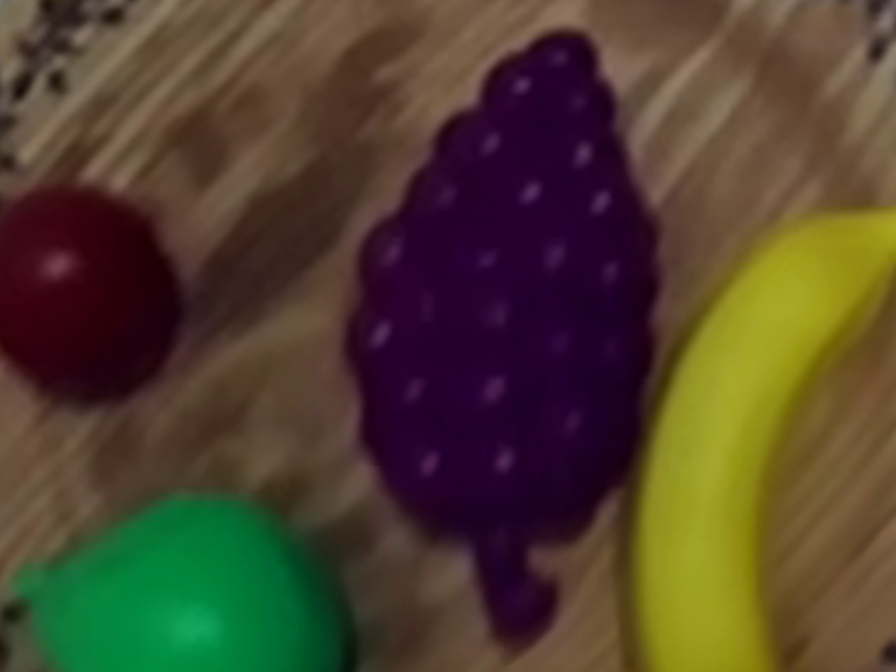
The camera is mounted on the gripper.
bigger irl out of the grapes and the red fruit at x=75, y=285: the grapes
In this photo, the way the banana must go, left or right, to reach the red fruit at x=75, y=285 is left.
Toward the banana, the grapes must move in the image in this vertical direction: down.
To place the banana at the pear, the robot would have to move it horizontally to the left in the image.
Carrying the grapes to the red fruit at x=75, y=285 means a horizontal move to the left in the frame.
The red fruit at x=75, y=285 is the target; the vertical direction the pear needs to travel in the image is up.
